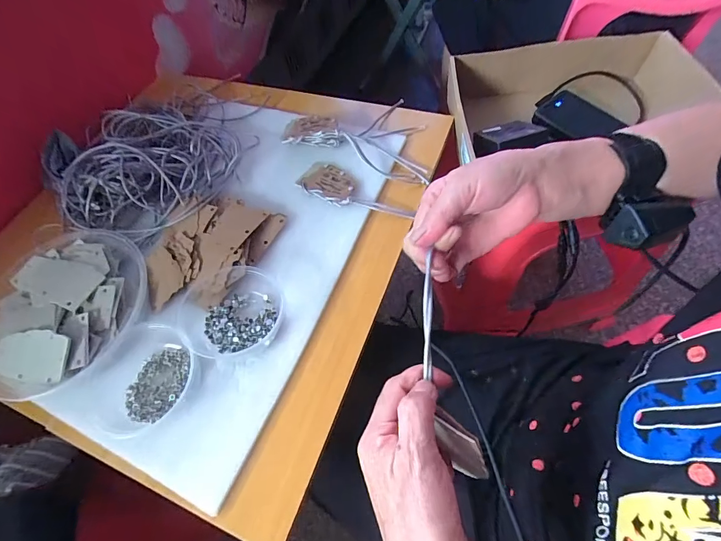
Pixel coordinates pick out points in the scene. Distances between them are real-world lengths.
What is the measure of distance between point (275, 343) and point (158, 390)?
0.132m

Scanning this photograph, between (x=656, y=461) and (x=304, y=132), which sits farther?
(x=304, y=132)

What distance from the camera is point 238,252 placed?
1.481ft

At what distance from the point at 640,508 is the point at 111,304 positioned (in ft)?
1.668

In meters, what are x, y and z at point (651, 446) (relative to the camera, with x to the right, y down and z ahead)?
(0.165, 0.099, 0.206)

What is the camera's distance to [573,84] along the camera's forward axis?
57.1cm

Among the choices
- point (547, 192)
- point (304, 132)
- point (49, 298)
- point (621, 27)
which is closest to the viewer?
point (547, 192)

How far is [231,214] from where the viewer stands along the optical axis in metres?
0.489

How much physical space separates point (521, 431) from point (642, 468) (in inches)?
6.78

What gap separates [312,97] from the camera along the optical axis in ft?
2.023

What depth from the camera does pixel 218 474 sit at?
359 millimetres

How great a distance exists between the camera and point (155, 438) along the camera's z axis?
36.4 cm

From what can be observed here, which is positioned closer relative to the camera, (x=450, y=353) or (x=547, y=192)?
(x=547, y=192)

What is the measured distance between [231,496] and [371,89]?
1.247 metres

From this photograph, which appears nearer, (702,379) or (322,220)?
(702,379)

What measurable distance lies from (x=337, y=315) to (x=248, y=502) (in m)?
0.201

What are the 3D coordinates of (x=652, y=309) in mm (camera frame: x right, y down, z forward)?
(680, 91, 847)

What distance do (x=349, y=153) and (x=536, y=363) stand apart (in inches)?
14.80

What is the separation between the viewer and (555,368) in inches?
15.84

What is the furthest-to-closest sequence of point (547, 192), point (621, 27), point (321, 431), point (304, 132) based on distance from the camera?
point (621, 27) → point (304, 132) → point (321, 431) → point (547, 192)

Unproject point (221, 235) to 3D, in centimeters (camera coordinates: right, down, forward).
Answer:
(-17.8, -4.6, 46.8)

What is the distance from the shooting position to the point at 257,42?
100.9 cm

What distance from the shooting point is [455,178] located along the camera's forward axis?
10.89 inches
